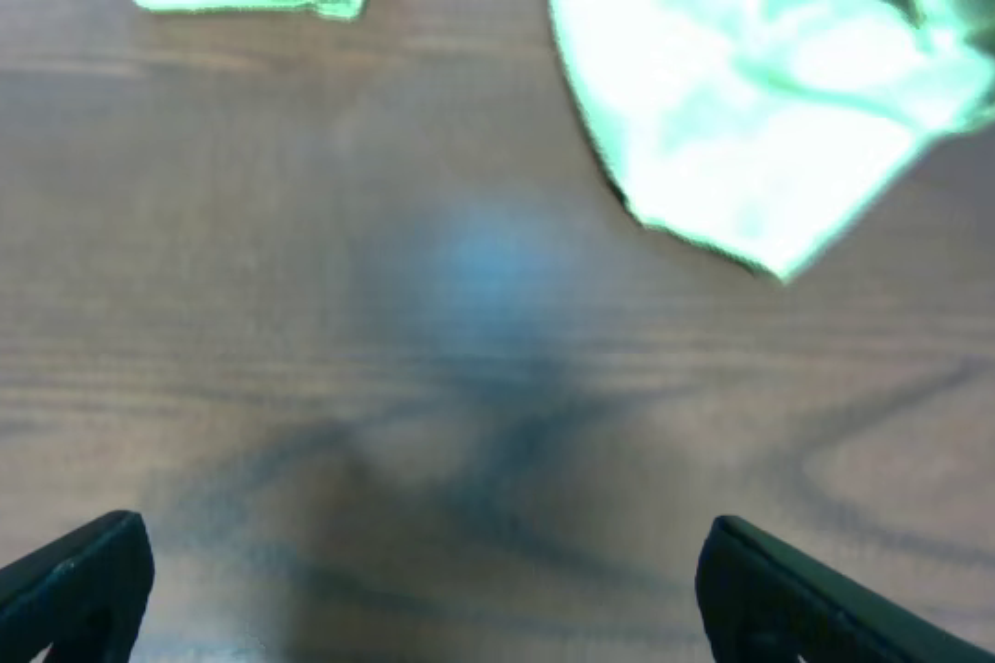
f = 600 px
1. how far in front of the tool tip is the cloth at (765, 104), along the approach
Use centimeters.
24.0
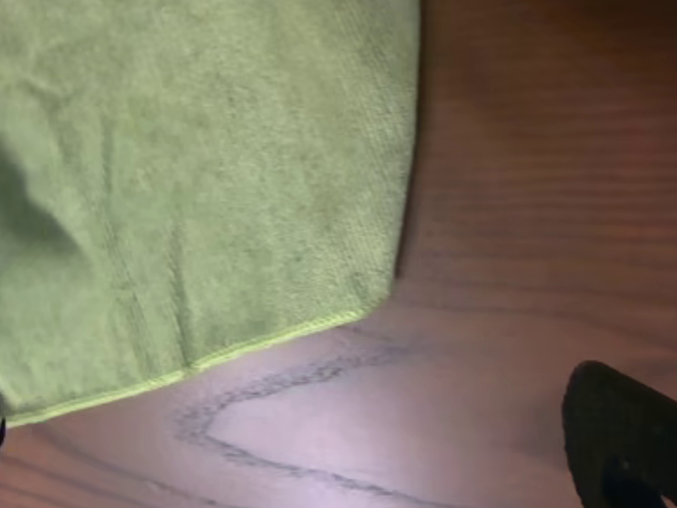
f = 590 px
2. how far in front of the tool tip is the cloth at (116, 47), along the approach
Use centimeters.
18.1
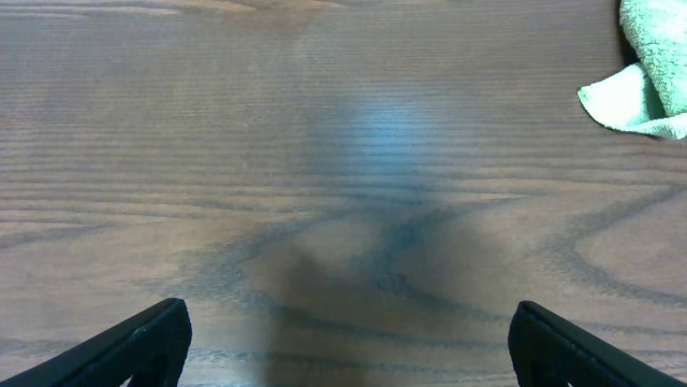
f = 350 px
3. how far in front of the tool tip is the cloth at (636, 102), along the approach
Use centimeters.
17.8
